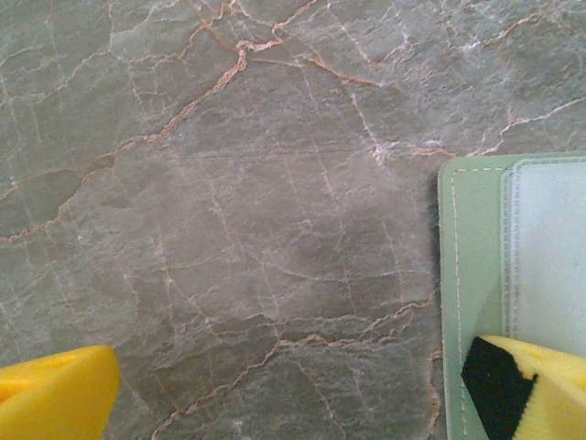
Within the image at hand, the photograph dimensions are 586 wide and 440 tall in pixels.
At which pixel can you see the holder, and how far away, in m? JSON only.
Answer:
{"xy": [467, 276], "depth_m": 0.097}

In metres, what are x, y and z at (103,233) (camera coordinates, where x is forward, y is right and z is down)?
(0.115, -0.059, 0.004)

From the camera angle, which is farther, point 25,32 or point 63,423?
point 25,32

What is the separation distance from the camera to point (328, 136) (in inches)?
4.20

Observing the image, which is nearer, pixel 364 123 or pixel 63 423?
pixel 63 423

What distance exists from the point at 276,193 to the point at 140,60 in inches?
2.53

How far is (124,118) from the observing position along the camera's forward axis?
0.117 metres

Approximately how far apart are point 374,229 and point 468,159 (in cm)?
3.2

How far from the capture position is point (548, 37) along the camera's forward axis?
0.328ft

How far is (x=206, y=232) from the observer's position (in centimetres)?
11.0

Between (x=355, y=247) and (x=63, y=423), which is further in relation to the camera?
(x=355, y=247)

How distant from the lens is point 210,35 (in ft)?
0.377

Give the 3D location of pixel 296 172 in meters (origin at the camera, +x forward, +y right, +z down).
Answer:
(0.107, 0.002, -0.014)

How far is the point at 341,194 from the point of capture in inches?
4.12

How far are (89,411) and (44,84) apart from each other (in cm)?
10.6

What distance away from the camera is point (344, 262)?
103 mm

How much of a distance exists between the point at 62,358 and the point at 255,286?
1.98 inches

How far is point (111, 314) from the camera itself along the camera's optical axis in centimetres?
11.2
